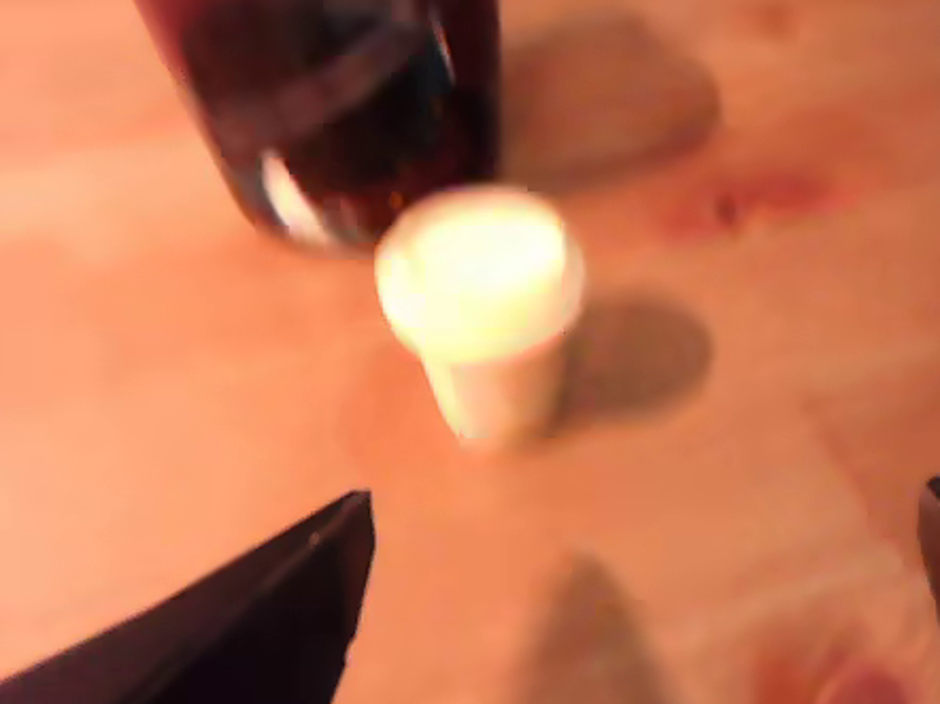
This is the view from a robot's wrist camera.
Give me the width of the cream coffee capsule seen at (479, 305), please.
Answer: 3.4 centimeters.
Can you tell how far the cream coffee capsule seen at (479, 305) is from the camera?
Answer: 16.0 centimeters.
